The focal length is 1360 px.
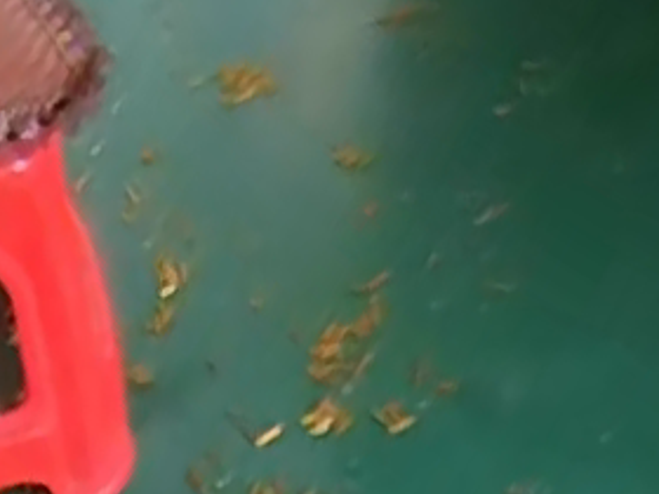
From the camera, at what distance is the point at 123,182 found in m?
1.527

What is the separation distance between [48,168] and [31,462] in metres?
0.304

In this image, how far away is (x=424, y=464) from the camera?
1.364 metres

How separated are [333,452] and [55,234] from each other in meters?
0.415

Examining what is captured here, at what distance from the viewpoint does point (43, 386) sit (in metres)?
1.155

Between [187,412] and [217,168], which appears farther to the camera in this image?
[217,168]

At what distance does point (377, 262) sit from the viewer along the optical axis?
1.626 m

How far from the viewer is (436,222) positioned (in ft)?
5.429

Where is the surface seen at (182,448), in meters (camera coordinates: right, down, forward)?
(-0.146, 0.200, 1.345)

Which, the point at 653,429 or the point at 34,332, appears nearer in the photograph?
the point at 34,332

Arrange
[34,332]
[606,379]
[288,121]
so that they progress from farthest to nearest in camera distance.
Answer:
1. [288,121]
2. [606,379]
3. [34,332]

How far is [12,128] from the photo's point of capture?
0.957 metres

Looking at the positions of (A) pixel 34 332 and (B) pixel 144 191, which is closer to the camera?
(A) pixel 34 332

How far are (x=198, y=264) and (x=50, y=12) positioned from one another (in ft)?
1.537

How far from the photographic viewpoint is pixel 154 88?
1700 mm

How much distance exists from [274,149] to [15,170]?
2.166 ft

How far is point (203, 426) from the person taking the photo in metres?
1.366

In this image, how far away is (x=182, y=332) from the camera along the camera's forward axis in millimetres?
1432

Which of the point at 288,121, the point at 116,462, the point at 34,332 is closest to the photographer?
the point at 34,332

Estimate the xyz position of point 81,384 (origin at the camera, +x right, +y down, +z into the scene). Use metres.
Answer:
(-0.220, 0.122, 1.195)

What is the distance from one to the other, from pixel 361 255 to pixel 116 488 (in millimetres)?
484

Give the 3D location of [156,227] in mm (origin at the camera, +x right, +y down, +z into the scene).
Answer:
(-192, -22, 1509)

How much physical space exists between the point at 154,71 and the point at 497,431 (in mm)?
626
